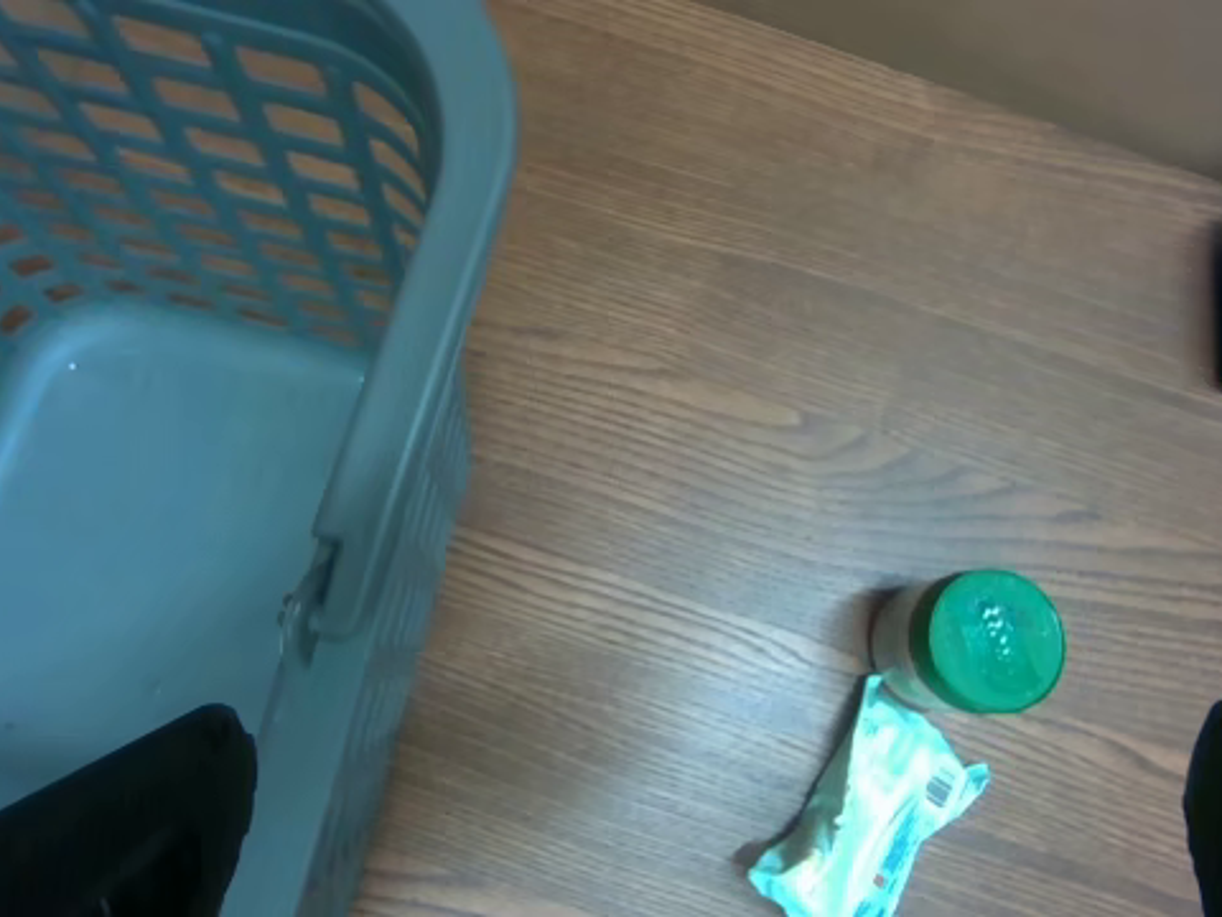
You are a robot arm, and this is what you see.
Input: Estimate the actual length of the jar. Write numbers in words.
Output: four inches
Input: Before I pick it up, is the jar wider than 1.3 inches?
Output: yes
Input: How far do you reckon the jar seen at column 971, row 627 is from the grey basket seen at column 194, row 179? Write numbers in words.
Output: fourteen inches
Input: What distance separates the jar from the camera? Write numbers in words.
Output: fifteen inches
